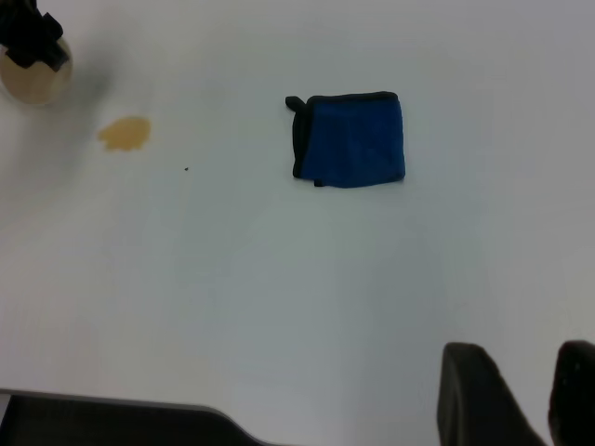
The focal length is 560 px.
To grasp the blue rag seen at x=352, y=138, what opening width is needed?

11.4 cm

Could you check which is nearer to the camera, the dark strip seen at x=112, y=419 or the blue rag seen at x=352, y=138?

The dark strip

